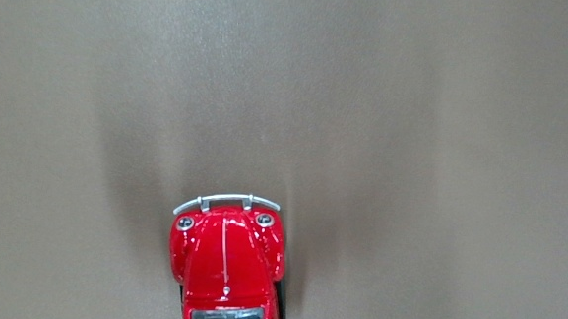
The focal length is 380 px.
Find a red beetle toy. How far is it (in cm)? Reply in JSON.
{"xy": [227, 244], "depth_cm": 13.4}
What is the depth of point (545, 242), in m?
0.164
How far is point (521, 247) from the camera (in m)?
0.164
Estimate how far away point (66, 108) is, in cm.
15.3
